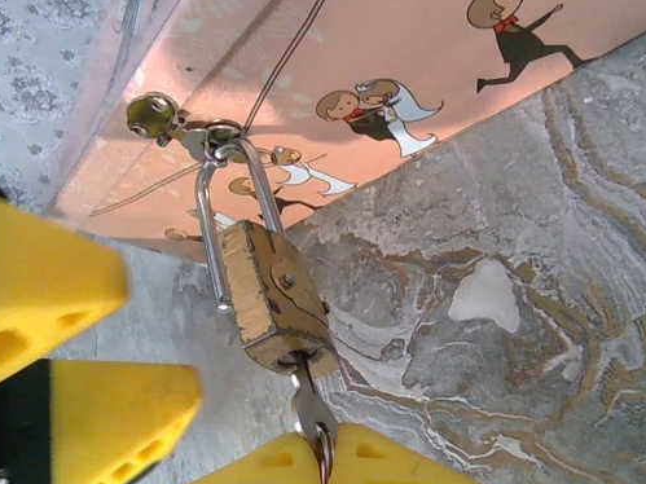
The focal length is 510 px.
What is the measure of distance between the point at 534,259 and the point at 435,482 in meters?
0.069

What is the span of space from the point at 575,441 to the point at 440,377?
0.038 metres

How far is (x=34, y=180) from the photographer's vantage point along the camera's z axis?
54.6 cm

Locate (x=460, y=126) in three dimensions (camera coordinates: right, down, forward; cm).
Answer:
(4.0, -3.4, 15.0)

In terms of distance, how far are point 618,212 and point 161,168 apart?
12.3cm

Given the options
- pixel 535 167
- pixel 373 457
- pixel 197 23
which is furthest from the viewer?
pixel 535 167

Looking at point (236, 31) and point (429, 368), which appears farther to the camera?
point (429, 368)

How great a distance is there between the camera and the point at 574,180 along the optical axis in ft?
0.392

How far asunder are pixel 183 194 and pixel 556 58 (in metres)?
0.118

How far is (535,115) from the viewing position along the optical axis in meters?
0.134

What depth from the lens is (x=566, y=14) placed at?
0.112 m

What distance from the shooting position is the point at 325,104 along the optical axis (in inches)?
5.34

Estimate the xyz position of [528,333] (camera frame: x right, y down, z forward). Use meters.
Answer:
(0.048, 0.021, 0.117)

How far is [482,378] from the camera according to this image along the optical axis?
12.2cm

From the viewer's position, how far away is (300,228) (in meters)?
0.210

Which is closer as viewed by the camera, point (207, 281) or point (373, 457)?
point (373, 457)

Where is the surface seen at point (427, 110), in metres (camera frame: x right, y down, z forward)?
(0.029, -0.036, 0.142)

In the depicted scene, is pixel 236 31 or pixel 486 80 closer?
pixel 236 31

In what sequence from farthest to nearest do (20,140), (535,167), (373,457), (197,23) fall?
(20,140)
(535,167)
(197,23)
(373,457)

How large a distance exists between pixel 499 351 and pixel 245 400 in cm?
11.9

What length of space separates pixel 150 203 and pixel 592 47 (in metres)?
0.139

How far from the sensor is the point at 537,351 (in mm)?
113

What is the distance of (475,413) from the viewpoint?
0.121m
